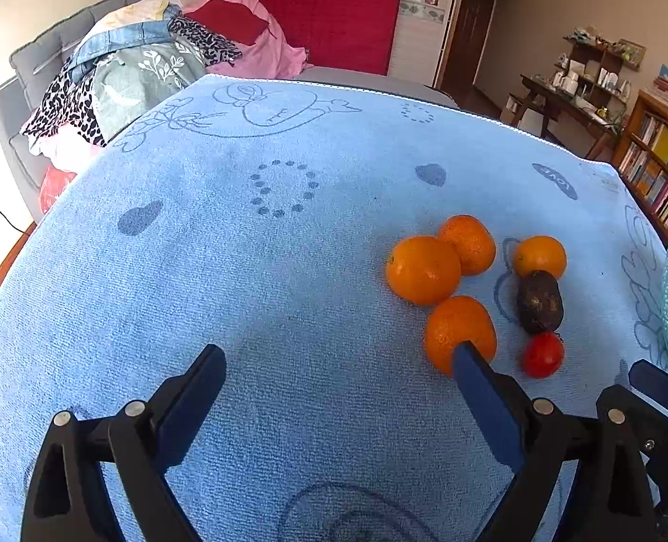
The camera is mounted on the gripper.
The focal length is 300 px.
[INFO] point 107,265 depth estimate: 14.3 centimeters
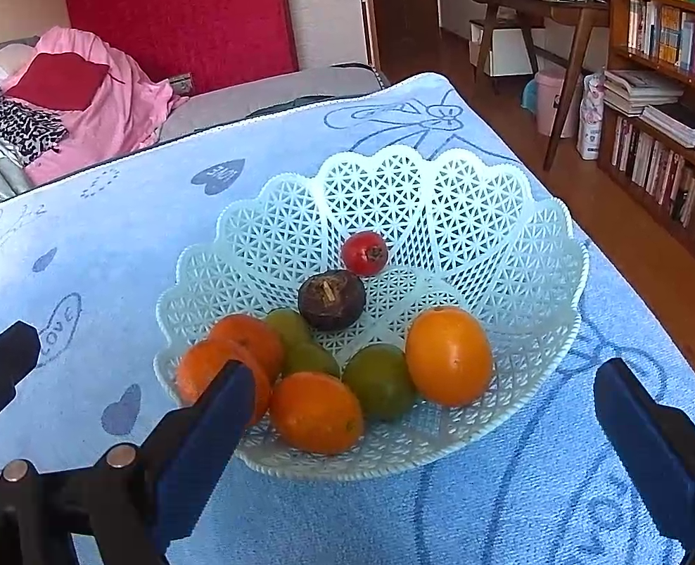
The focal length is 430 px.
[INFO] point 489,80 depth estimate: 272.1 centimeters
